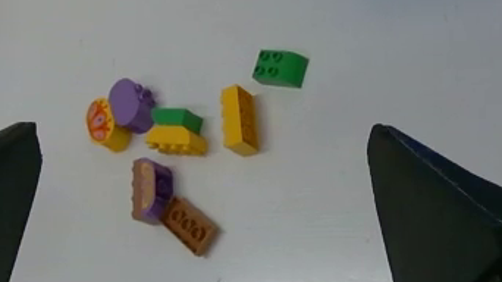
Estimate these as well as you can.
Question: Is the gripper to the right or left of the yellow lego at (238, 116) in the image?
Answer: left

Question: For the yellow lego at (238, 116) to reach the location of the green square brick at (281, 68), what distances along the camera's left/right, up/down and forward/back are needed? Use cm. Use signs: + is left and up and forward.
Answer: -4.2, 4.6, 1.1

